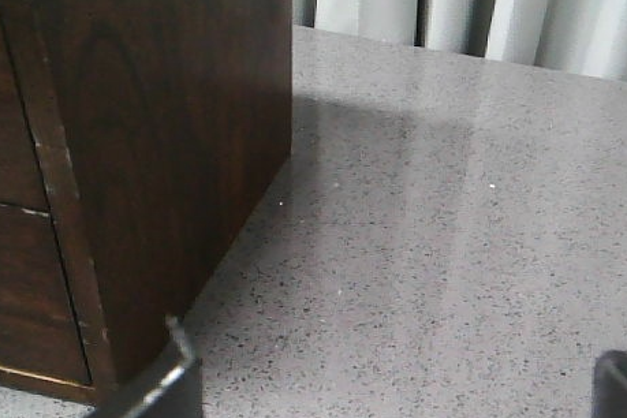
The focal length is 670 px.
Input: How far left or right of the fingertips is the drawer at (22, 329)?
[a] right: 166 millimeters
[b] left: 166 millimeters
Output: [b]
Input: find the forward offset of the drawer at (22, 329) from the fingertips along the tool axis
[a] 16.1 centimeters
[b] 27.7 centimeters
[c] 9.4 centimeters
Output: [a]
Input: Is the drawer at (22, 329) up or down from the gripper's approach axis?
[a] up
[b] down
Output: [b]
